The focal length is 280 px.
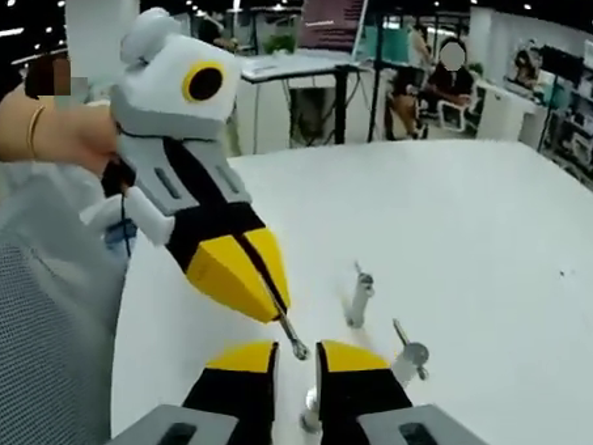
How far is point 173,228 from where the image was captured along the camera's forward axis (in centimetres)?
12.3

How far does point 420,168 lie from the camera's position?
51.5cm

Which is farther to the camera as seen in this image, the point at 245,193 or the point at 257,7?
the point at 257,7

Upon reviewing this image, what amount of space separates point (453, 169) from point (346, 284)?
408mm

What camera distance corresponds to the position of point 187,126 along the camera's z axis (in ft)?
0.519

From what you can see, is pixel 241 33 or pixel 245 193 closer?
pixel 245 193

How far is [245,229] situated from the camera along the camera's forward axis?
147 millimetres

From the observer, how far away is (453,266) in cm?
30.1

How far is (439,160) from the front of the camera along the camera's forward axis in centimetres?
55.2

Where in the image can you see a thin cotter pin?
(295, 340)

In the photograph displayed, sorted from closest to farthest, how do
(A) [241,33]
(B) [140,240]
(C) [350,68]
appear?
(B) [140,240], (C) [350,68], (A) [241,33]

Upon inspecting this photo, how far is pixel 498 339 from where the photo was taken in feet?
0.698

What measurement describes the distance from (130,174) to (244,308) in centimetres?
9.2

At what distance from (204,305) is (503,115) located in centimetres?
357.9

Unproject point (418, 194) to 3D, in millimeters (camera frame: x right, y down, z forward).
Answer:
(205, -47, 434)

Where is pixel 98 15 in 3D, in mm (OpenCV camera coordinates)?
(-2438, -2608, 2026)

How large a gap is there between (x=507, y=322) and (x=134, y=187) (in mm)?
358

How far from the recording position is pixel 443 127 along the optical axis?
1.971 meters
